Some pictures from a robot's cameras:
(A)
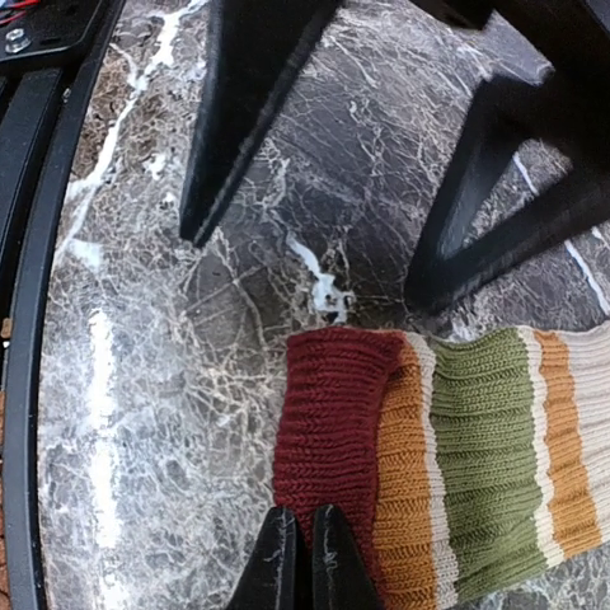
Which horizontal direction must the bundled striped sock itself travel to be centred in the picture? left
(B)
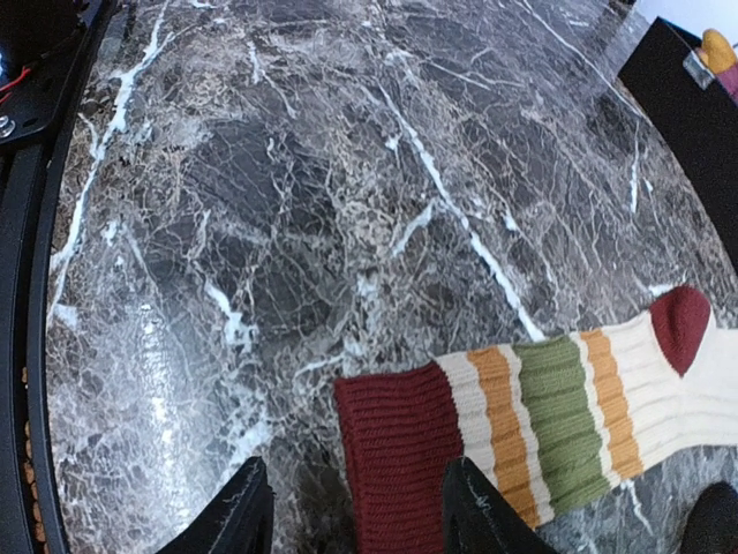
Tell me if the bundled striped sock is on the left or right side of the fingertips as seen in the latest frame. right
